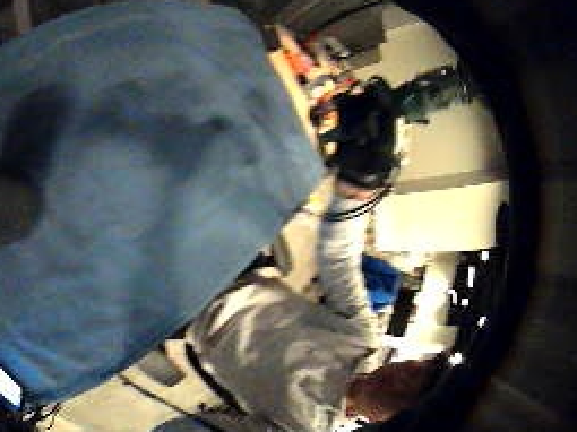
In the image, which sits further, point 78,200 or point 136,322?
point 136,322

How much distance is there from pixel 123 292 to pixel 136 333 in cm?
7.8

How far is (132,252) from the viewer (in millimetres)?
176

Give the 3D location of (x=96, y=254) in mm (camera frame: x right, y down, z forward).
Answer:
(-245, 57, 136)

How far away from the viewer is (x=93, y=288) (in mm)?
129

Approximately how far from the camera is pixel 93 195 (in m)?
0.133

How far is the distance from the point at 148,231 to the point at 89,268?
0.344 ft

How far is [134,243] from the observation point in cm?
17.9

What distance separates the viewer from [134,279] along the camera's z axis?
177 mm

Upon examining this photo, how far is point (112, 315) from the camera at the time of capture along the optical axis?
0.145m

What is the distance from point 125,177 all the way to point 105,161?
0.129ft

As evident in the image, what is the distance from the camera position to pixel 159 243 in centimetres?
20.7

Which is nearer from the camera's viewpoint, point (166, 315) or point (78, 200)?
point (78, 200)

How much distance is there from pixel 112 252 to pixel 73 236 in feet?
0.202

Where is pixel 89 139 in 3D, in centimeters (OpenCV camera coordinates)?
(-25.7, -11.1, 12.0)

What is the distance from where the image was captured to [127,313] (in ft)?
0.540

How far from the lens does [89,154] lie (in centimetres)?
12.3

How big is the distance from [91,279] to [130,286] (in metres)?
0.059

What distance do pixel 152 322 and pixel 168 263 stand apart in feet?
0.349

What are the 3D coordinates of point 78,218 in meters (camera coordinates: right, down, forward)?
(-0.261, 0.006, 0.116)
